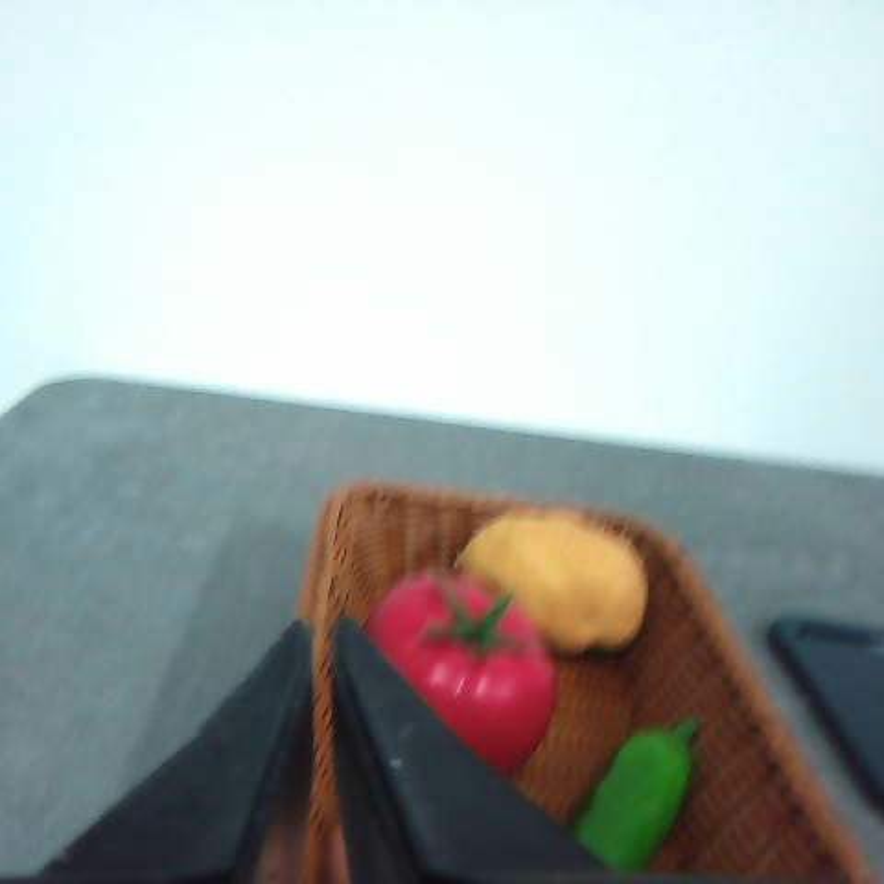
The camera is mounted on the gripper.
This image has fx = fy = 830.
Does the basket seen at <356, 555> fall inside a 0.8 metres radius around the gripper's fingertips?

yes

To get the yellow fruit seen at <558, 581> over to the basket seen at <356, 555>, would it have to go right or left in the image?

left

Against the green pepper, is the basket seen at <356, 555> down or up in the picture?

up

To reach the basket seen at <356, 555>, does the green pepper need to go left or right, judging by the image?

left

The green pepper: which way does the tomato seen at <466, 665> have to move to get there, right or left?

right

